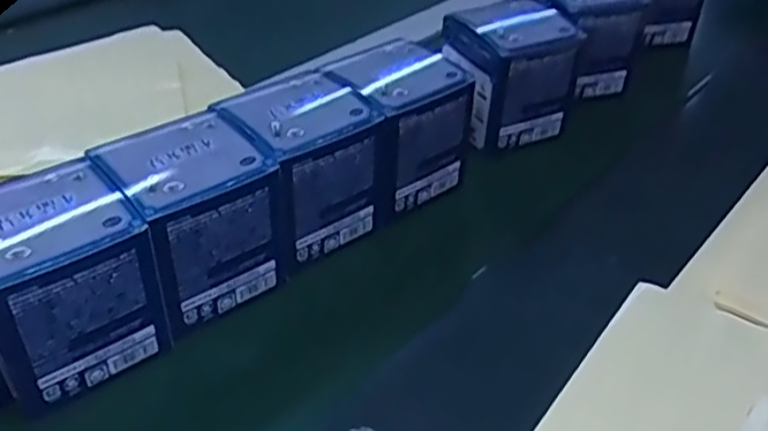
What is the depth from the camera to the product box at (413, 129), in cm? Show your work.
Edges: (382, 44), (448, 190)
Actual size across the view ≈ 11.2 cm
Apparent size = sqrt((448 - 382)^2 + (190 - 44)^2) = 160 px
Focal length ≈ 730 px
Depth = focal length * actual size / apparent size = 730 * 11.2 / 160 = 51.1 cm
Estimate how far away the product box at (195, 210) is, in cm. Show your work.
Edges: (163, 124), (248, 301)
Actual size across the view ≈ 11.5 cm
Apparent size = sqrt((248 - 163)^2 + (301 - 124)^2) = 196 px
Depth = focal length * actual size / apparent size = 730 * 11.5 / 196 = 42.8 cm
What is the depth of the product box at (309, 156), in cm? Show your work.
Edges: (278, 81), (362, 236)
Actual size across the view ≈ 11.5 cm
Apparent size = sqrt((362 - 278)^2 + (236 - 81)^2) = 176 px
Depth = focal length * actual size / apparent size = 730 * 11.5 / 176 = 47.7 cm
